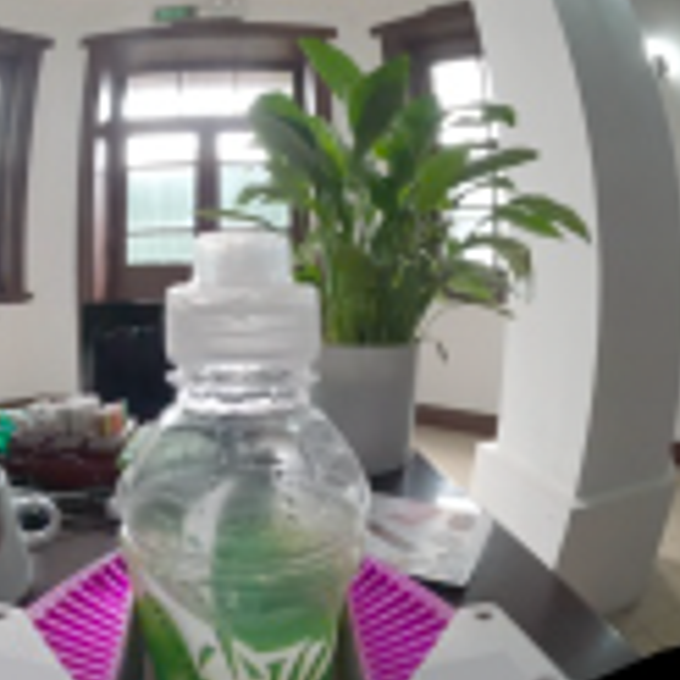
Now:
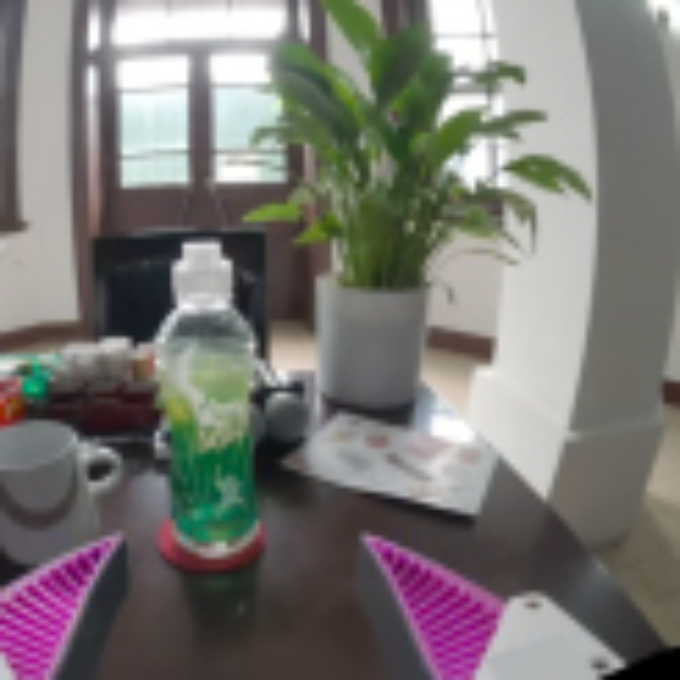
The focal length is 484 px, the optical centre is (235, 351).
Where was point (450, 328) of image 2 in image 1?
[451, 406]
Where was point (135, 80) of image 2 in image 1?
[143, 156]
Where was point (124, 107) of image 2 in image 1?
[131, 183]
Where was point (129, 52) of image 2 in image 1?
[139, 127]
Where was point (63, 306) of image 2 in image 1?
[64, 380]
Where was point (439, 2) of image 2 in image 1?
[442, 75]
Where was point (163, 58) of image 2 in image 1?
[171, 134]
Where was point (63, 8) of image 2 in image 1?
[75, 77]
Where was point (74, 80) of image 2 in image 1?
[84, 152]
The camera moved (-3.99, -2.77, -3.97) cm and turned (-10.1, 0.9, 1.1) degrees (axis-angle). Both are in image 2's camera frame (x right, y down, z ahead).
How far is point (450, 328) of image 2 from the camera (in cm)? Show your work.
In image 1: (451, 406)
Lens distortion: too large to triangulate
Estimated depth ≈ 333.7 cm
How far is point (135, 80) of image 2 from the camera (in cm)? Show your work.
In image 1: (143, 156)
Lens distortion: too large to triangulate
Estimated depth ≈ 337.4 cm
